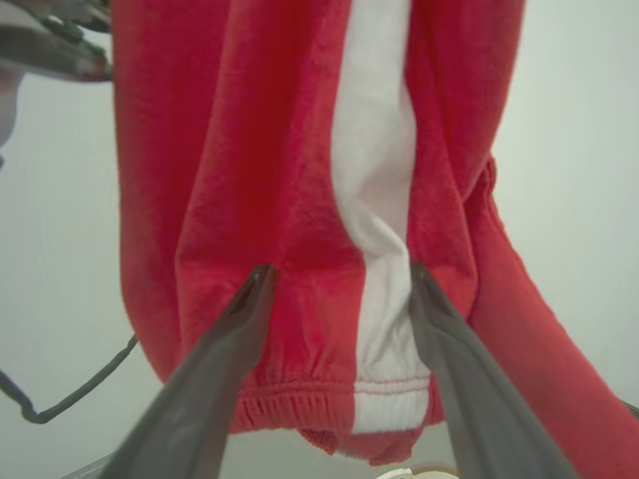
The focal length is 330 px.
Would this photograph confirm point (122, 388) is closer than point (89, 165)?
No

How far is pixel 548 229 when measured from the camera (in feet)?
1.840

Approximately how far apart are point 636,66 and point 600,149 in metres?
0.114

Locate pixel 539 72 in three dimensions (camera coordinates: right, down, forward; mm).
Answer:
(354, -272, 506)

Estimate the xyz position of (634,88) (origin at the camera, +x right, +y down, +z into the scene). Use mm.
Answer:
(427, -209, 403)

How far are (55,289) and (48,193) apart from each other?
0.152 m

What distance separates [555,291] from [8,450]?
981 mm

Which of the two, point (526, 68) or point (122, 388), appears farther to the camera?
point (122, 388)

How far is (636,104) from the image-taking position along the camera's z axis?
0.404 metres

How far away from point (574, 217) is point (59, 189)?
809mm

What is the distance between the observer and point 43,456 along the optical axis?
53.6 centimetres

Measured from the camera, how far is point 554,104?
0.500m

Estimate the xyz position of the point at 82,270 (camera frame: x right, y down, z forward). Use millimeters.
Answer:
(-368, 49, 536)

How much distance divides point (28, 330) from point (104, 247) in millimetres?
169

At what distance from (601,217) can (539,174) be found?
123 mm

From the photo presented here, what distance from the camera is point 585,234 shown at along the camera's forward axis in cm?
50.6

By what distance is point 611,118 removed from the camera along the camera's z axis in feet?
1.426

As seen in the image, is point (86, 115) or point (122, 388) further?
point (122, 388)

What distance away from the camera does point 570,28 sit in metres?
0.450

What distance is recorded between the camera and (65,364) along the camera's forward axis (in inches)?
22.02

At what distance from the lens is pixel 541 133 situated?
0.529 metres
